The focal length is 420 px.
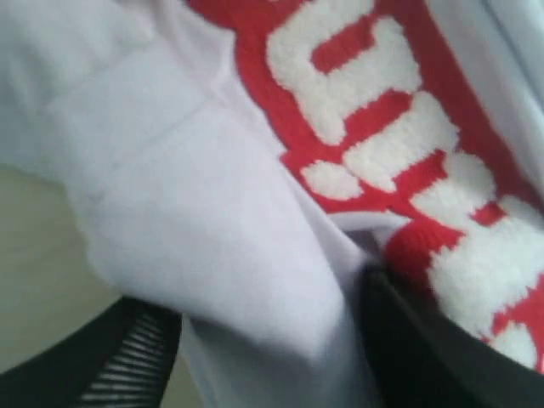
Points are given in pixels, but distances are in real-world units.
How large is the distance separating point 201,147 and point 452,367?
7.1 centimetres

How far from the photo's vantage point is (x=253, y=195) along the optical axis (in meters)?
0.104

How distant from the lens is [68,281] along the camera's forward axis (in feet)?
0.527

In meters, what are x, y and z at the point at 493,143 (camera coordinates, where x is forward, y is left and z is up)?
(0.108, -0.057, 0.011)

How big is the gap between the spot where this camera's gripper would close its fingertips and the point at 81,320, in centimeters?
8.9

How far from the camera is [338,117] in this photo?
109 millimetres

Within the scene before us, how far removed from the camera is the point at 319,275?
0.348 feet

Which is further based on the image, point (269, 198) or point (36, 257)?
point (36, 257)

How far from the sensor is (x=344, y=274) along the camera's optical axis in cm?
11.1

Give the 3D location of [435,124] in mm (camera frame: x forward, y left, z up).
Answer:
(110, -43, 16)

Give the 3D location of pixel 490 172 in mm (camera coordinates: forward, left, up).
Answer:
(109, -57, 3)

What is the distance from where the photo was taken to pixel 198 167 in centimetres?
10.3

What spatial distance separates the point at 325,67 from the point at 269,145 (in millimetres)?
25

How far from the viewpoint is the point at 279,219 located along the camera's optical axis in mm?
105

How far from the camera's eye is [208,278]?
99 millimetres

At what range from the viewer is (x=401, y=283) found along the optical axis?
4.20 inches

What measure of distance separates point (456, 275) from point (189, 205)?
0.067 metres

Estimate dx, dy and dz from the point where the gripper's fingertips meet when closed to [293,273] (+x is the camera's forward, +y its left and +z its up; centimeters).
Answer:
(-1.7, -0.4, 1.0)

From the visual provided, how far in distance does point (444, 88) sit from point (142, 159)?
0.260 ft

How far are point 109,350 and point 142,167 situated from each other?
0.044 meters

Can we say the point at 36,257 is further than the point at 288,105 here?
Yes

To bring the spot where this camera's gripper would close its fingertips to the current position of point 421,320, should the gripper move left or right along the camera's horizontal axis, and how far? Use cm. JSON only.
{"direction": "right", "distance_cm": 2.9}

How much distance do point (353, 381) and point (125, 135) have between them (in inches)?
3.32

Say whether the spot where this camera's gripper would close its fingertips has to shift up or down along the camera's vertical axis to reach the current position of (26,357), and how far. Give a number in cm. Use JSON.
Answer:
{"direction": "down", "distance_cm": 3.5}
